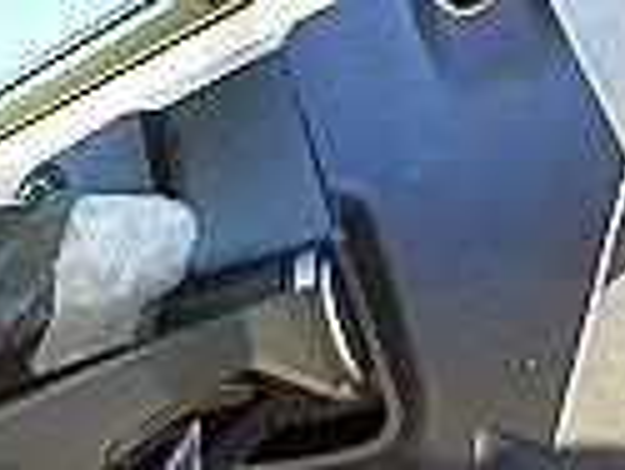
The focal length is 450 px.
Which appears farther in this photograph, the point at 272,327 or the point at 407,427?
the point at 407,427

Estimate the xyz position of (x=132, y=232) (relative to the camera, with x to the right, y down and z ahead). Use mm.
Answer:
(-125, -2, 304)

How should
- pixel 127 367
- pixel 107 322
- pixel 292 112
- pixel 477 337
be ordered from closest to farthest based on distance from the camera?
pixel 127 367
pixel 107 322
pixel 477 337
pixel 292 112

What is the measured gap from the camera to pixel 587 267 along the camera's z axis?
1.135 feet

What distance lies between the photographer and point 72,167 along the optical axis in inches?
22.13

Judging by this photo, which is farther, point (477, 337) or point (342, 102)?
point (342, 102)

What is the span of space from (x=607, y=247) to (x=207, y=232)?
1.215 ft

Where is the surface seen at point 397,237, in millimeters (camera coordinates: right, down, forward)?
(71, 2, 391)

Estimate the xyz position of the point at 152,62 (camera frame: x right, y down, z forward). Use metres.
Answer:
(-0.311, -0.335, 0.852)

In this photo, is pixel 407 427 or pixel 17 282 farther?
pixel 407 427

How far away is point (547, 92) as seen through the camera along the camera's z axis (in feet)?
1.216

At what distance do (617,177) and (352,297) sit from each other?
21.2cm

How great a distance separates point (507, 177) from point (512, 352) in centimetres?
13.7

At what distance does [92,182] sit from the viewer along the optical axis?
54.7 centimetres

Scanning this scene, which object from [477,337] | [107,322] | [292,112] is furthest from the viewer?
[292,112]

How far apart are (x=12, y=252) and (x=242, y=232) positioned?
0.787 feet

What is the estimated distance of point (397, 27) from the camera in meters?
0.420

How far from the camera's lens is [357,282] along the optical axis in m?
0.367

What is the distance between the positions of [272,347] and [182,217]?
0.414 ft

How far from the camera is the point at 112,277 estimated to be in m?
0.292

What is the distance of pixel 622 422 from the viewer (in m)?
0.602

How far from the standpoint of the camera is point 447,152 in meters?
0.390

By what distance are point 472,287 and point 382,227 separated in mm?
87
